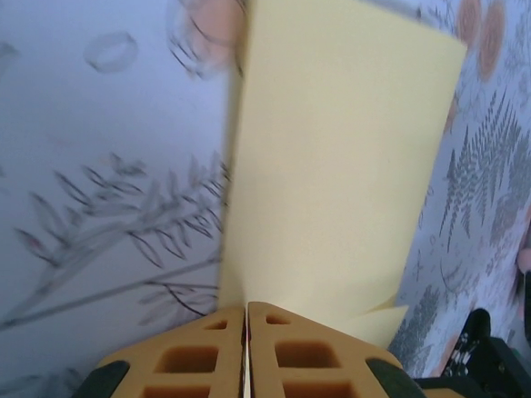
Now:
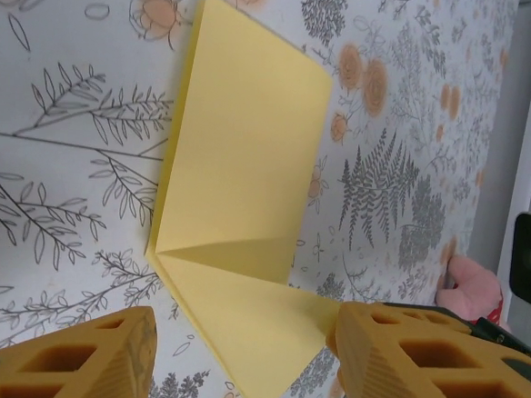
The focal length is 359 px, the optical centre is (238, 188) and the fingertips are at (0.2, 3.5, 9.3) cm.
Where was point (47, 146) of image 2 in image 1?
[68, 314]
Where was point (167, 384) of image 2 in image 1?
out of view
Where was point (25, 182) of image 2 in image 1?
[44, 380]
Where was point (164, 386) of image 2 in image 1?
out of view
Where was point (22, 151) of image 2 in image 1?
[28, 340]
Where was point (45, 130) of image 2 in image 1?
[60, 292]
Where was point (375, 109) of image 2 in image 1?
[489, 70]
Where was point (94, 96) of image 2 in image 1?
[129, 205]
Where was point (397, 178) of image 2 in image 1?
[500, 148]
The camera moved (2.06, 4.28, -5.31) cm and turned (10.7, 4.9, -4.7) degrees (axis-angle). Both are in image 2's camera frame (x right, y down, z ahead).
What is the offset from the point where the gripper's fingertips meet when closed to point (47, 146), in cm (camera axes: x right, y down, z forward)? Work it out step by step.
Match in image 1: (68, 314)
Lens distortion: small
Without the rotation = (68, 314) rotated by (-10.7, -4.9, 4.7) degrees = (-3, 386)
Disparity in y = 386 − 146 = 240 px
Pixels from centre = 386 − 188 = 198 px
Depth = (focal length × move down − pixels from centre × move ahead) / disparity = (359 × 4.28 − 198 × (-5.31)) / 240 = (1536.52 − (-1051.38)) / 240 = 2587.9 / 240 = 10.8 cm
Right of the camera = (x − centre x) × depth / focal length = (47 − 238) × 10.8 / 359 = -5.7 cm
Down from the camera = (y − centre y) × depth / focal length = (146 − 188) × 10.8 / 359 = -1.3 cm
From the fingertips = (right, down, depth) − fingertips = (-5.7, -1.3, 10.8) − (0.2, 3.5, 9.3) = (-5.9, -4.8, 1.5) cm
Between the fingers? no
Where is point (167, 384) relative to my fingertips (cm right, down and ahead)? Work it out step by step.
Match in image 1: out of view, so can't triangulate
Depth by eye ≈ 15.7 cm
Right of the camera = (x − centre x) × depth / focal length = (167 − 238) × 15.7 / 359 = -3.1 cm
Down from the camera = (y − centre y) × depth / focal length = (384 − 188) × 15.7 / 359 = 8.6 cm
From the fingertips = (right, down, depth) − fingertips = (-3.1, 8.6, 15.7) − (0.2, 3.5, 9.3) = (-3.3, 5.1, 6.4) cm
Between the fingers? no
